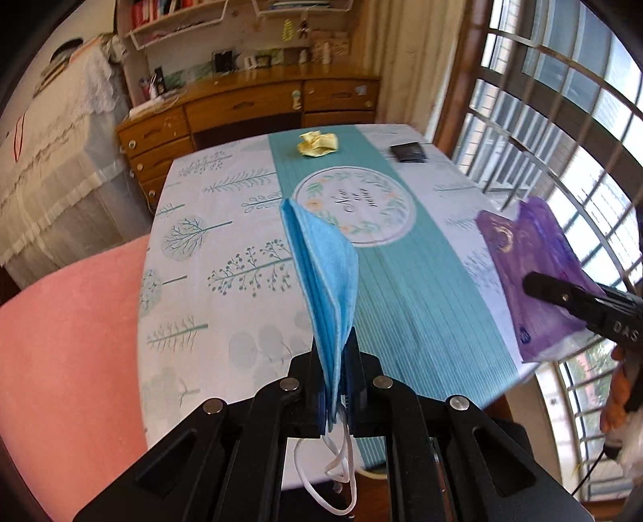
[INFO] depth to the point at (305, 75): 0.768 metres
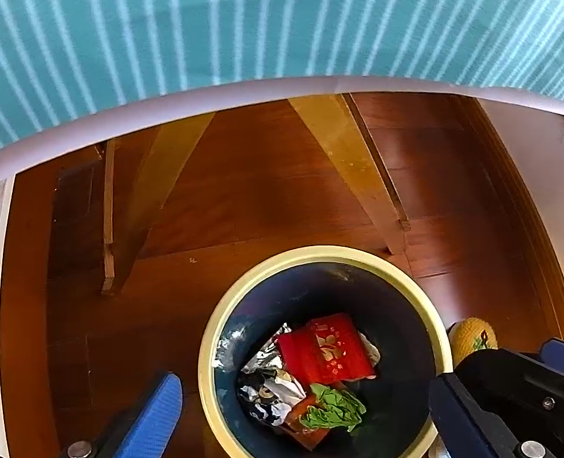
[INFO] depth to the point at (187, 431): 0.470 metres
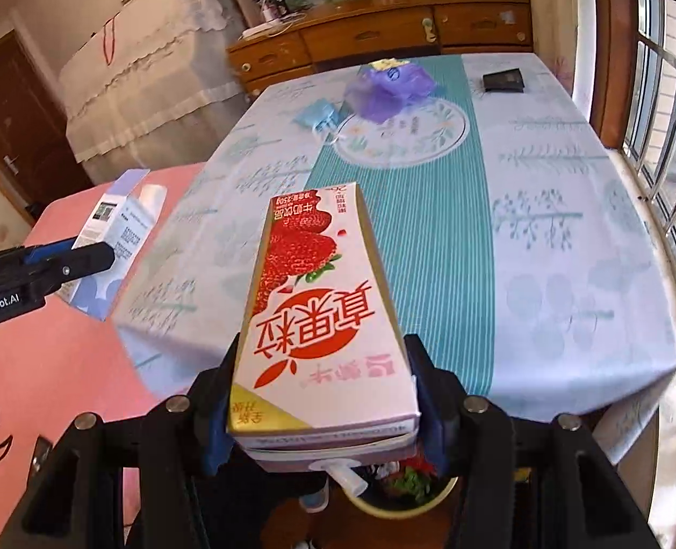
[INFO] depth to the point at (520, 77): 0.422 metres
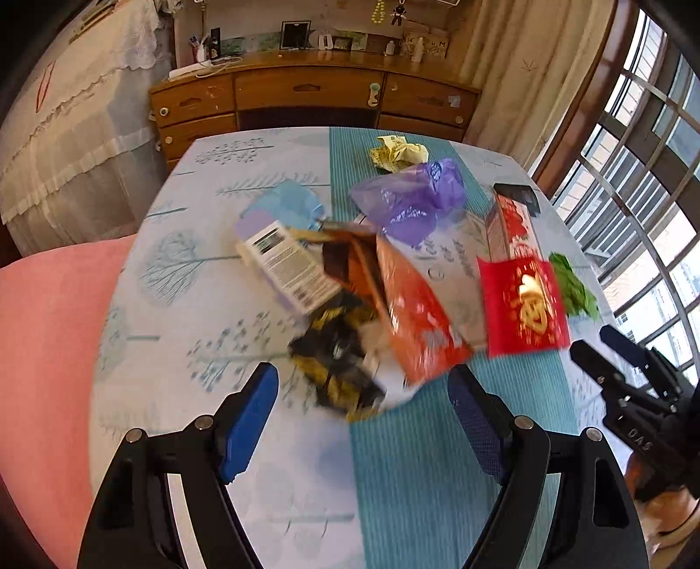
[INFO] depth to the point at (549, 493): 0.154 metres
